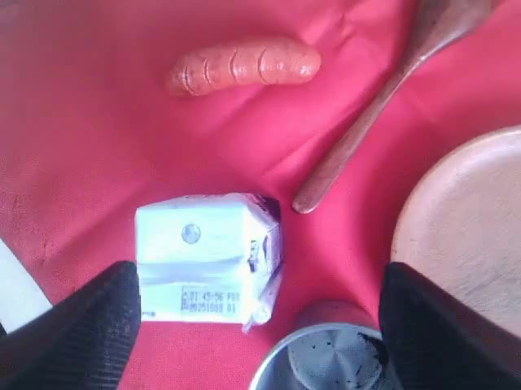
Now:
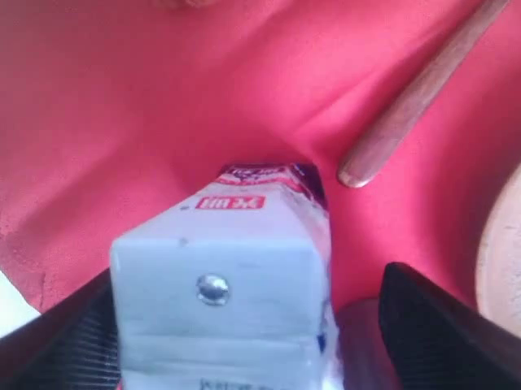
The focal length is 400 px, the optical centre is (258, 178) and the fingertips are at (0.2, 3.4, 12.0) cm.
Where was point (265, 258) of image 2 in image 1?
[220, 213]
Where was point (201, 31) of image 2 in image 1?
[198, 111]
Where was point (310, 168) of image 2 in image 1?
[271, 199]
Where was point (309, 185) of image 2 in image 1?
[267, 207]
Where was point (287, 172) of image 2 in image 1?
[250, 194]
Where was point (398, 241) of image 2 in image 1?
[336, 252]
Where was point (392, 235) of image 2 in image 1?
[332, 248]
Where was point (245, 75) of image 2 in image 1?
[227, 138]
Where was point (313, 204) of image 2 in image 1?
[265, 213]
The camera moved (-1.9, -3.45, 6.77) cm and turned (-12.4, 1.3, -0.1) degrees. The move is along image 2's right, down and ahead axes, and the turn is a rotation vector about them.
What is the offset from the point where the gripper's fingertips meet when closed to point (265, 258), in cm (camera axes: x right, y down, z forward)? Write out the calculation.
Match in image 1: (220, 213)
Lens distortion: small
Corrected for the turn = (220, 213) rotated by (12.4, -1.3, 0.1) degrees = (211, 126)
Shift in y = 126 - 258 = -132 px
Pixels from centre = 126 - 178 = -52 px
Depth = (focal length * move down - pixels from centre * move ahead) / shift = (400 * (-3.45) - (-52) * 6.77) / (-132) = (-1380 - (-352.04)) / (-132) = -1027.96 / (-132) = 7.8 cm
Right of the camera = (x - centre x) * depth / focal length = (265 - 258) * 7.8 / 400 = 0.1 cm
Down from the camera = (y - centre y) * depth / focal length = (258 - 178) * 7.8 / 400 = 1.6 cm
Offset = (right, down, depth) - fingertips = (0.1, 1.6, 7.8) - (0.2, 3.4, 12.0) = (-0.1, -1.8, -4.2) cm
Between the fingers? no
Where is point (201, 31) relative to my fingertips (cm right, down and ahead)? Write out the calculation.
Match in image 1: (198, 111)
Lens distortion: small
Corrected for the turn = (198, 111) rotated by (12.4, -1.3, 0.1) degrees = (185, 17)
Shift in x = 185 - 201 = -16 px
Pixels from centre = 185 - 258 = -73 px
Depth = (focal length * move right - pixels from centre * move ahead) / shift = (400 * (-1.9) - (-73) * 6.77) / (-16) = (-760 - (-494.21)) / (-16) = -265.79 / (-16) = 16.6 cm
Right of the camera = (x - centre x) * depth / focal length = (201 - 258) * 16.6 / 400 = -2.4 cm
Down from the camera = (y - centre y) * depth / focal length = (31 - 178) * 16.6 / 400 = -6.1 cm
Offset = (right, down, depth) - fingertips = (-2.4, -6.1, 16.6) - (0.2, 3.4, 12.0) = (-2.6, -9.5, 4.6) cm
Between the fingers? no
